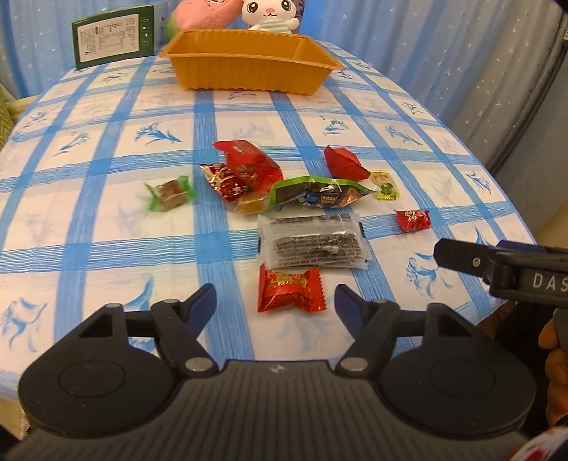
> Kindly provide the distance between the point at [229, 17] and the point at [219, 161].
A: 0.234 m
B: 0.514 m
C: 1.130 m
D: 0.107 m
B
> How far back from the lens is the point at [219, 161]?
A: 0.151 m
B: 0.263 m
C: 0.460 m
B
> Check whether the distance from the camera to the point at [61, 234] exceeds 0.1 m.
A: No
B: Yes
B
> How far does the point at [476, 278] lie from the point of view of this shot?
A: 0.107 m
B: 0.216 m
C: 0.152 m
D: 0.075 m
B
